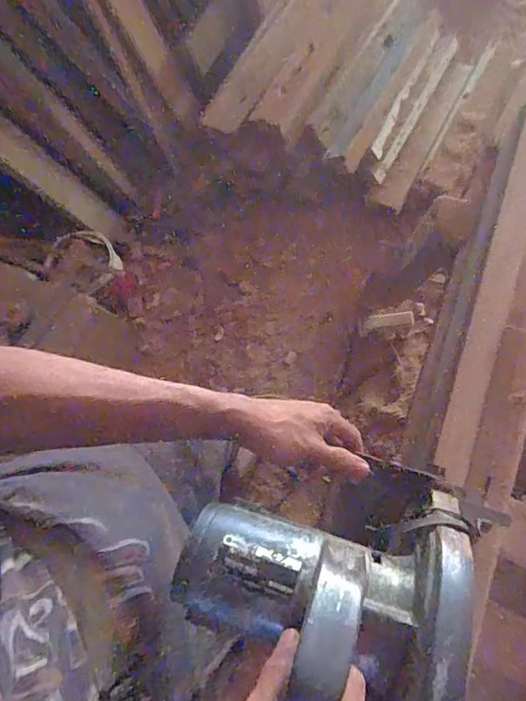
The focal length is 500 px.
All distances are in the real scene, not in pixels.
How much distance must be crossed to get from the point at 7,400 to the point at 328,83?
151.9cm

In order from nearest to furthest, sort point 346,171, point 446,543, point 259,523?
point 446,543, point 259,523, point 346,171

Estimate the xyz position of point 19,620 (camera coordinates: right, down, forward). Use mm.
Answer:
(-145, 164, 330)

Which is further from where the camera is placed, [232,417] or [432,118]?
[432,118]

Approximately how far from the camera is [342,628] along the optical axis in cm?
30.0

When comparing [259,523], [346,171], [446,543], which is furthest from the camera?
[346,171]

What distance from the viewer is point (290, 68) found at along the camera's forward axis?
4.882 ft

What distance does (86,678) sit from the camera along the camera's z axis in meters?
0.349

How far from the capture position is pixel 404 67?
1635 millimetres

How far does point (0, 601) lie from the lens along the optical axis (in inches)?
12.79

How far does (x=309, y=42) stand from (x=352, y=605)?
5.575 feet

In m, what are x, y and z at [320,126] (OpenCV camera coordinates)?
(0.180, -0.680, 1.499)

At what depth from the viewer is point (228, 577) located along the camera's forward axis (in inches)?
14.65

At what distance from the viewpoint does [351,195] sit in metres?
1.545

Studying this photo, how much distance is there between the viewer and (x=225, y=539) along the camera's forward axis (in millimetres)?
382

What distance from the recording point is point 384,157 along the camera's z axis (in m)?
1.506

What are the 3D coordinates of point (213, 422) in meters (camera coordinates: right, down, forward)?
(-0.039, 0.060, 0.429)

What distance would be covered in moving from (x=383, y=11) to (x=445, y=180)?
0.716 meters

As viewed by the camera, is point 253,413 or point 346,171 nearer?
point 253,413

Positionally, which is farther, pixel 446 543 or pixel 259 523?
pixel 259 523

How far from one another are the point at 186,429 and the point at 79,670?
0.172m

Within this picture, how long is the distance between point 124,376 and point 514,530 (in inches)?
34.02

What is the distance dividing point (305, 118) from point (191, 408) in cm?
131.5
